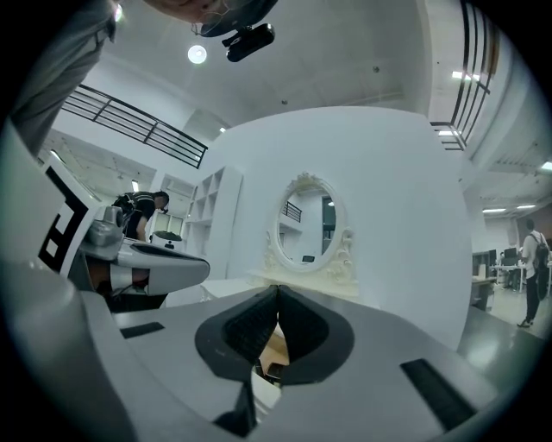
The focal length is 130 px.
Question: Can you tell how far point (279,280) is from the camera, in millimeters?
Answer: 754 mm

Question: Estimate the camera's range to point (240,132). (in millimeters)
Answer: 2110 mm

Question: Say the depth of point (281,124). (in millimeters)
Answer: 1396 mm

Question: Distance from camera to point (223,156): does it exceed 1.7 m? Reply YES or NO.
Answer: YES

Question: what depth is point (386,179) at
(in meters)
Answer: 0.633 m

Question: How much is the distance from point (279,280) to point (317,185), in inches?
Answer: 26.8 in

